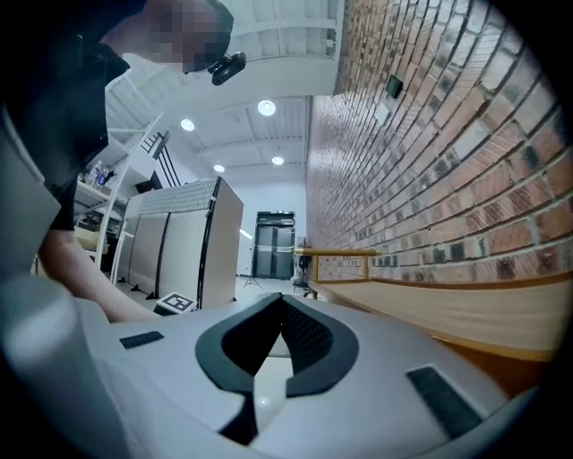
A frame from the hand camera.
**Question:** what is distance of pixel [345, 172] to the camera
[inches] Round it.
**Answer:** Estimated at 43 inches.

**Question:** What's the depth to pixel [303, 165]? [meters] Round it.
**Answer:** Looks like 6.15 meters.

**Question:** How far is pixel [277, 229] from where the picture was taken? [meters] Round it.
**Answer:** I'd estimate 6.14 meters.

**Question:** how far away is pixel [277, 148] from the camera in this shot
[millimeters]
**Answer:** Somewhere near 5530 millimeters.

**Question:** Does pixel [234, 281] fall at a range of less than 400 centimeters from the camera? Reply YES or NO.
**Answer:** YES

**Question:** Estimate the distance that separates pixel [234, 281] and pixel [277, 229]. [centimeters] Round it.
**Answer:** Somewhere around 417 centimeters.

